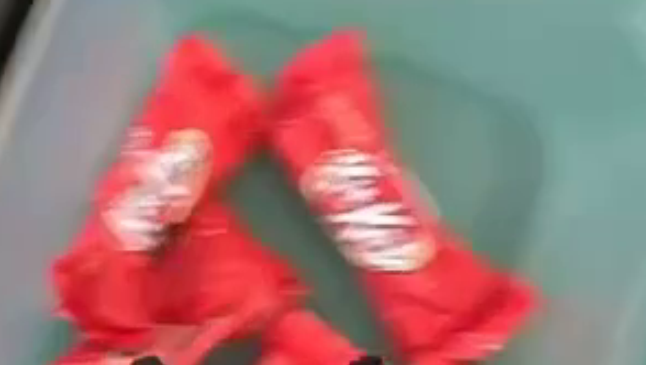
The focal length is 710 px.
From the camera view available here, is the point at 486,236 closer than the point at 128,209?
No

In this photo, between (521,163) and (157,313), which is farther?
(521,163)

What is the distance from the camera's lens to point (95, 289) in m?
0.169

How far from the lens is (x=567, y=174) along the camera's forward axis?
0.204 meters

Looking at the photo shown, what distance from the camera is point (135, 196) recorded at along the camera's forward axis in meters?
0.177

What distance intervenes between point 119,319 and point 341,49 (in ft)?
0.284

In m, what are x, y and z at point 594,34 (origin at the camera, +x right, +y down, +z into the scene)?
(0.056, -0.030, 0.166)

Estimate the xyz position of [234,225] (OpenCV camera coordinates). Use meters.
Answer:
(-0.023, 0.011, 0.182)

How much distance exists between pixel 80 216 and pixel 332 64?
0.249 ft

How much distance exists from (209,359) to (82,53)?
8.3cm

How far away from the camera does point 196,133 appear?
182mm

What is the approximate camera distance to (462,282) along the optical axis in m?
0.172

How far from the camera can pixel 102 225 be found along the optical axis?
0.576ft

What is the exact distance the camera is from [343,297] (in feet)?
0.622

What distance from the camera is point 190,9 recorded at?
0.196 metres

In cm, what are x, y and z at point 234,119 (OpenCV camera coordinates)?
(-2.4, -1.6, 18.7)

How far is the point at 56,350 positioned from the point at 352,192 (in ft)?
0.291

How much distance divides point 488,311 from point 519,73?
64 mm

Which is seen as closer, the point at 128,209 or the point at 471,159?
the point at 128,209

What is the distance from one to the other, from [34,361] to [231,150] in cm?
7.8

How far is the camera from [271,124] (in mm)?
188
